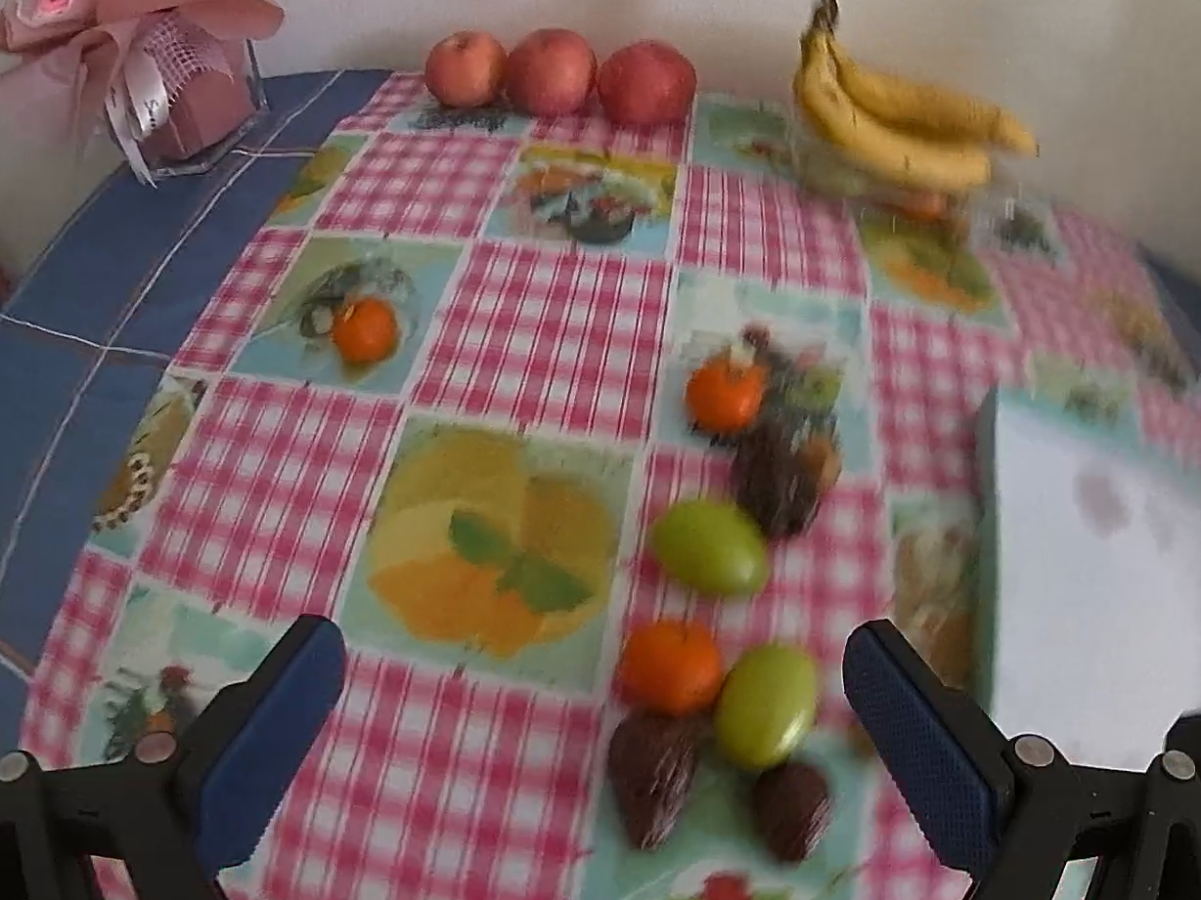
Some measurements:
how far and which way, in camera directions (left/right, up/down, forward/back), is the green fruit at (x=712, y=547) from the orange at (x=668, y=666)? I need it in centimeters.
right by 2.0 centimeters; up by 4.1 centimeters; forward by 2.4 centimeters
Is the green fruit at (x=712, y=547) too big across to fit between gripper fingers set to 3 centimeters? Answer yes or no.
yes
